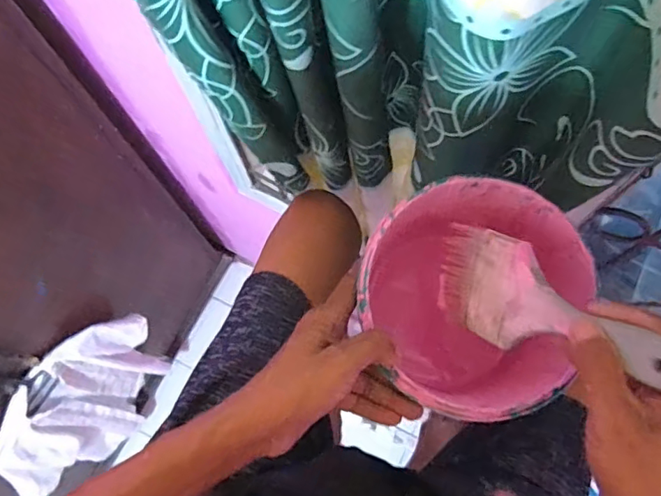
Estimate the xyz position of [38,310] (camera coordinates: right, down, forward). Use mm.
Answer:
(-706, 151, 1351)

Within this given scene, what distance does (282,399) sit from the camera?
308 millimetres

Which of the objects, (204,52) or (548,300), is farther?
(204,52)

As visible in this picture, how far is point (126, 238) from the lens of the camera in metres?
1.542

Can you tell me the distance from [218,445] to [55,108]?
3.540 ft

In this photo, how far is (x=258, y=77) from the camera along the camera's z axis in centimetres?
49.6

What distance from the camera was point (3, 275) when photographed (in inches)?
48.61

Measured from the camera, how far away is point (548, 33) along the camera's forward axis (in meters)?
0.320

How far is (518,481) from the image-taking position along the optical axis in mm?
412

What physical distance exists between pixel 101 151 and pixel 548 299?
50.04 inches

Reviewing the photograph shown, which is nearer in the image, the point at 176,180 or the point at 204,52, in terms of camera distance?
the point at 204,52

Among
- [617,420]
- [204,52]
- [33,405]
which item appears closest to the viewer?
[617,420]

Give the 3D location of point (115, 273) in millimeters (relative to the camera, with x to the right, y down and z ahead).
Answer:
(-606, 72, 1563)

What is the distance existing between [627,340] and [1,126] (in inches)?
45.68

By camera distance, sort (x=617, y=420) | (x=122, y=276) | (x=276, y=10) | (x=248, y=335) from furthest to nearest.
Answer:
(x=122, y=276) > (x=248, y=335) > (x=276, y=10) > (x=617, y=420)

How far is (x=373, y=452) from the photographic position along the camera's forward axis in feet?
3.621

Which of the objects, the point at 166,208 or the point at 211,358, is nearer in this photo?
the point at 211,358

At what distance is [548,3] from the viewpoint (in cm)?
28.2

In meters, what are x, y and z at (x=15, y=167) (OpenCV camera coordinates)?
(-0.648, -0.166, 1.153)

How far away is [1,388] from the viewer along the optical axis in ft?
4.393

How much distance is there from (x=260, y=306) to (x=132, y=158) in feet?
3.617

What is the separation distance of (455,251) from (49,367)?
1.348m

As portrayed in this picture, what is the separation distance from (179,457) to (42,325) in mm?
1254
